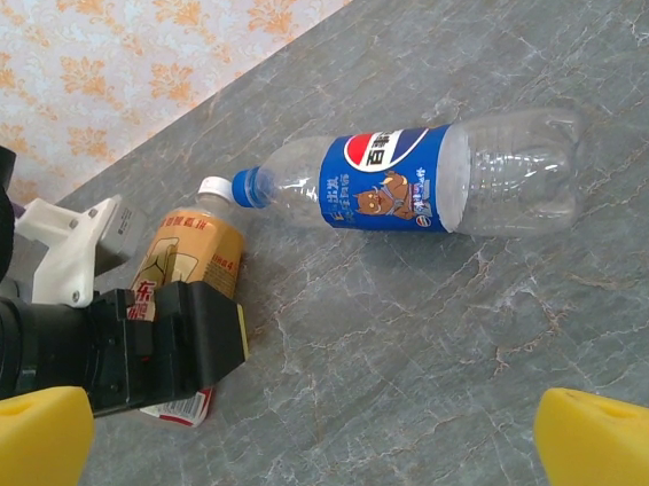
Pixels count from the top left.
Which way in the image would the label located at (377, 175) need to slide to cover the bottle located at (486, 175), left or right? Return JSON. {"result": "right"}
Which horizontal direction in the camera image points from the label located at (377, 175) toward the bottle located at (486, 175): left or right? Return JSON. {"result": "right"}
